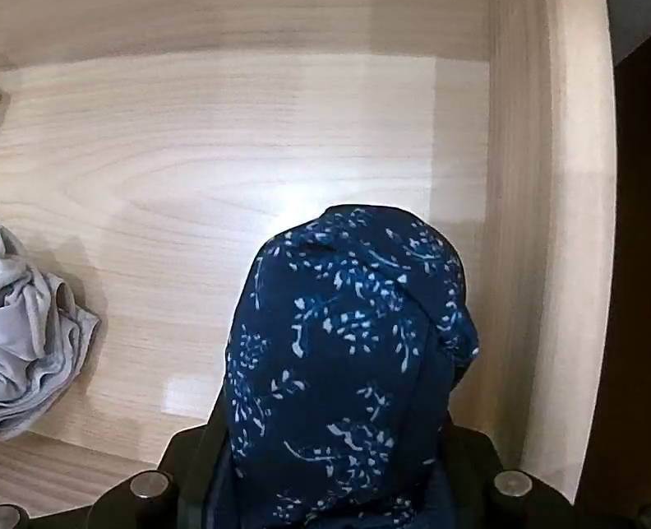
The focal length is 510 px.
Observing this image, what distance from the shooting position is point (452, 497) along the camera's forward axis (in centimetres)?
8.0

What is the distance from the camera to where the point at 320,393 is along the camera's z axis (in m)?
0.08

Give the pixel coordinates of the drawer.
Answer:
(547, 112)

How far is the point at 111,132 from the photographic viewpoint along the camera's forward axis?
16.4 cm

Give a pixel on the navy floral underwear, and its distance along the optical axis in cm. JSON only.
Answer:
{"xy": [345, 359], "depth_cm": 8.3}

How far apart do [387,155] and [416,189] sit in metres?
0.01

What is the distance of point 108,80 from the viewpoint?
16.3 centimetres

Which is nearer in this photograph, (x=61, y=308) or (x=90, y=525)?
(x=90, y=525)

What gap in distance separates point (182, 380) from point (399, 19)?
142mm

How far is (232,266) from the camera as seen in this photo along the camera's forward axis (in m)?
0.16

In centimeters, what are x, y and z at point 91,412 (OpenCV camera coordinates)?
(-8.9, 5.6, 17.3)

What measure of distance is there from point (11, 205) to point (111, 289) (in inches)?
2.23

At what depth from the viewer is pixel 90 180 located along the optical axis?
0.544 ft

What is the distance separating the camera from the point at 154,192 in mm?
164

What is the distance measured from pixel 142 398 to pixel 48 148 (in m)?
0.10

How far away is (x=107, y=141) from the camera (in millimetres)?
164

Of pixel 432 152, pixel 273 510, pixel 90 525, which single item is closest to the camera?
pixel 90 525

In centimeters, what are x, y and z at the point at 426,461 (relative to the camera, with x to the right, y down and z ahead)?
(1.9, 3.8, 9.1)

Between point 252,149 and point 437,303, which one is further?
point 252,149
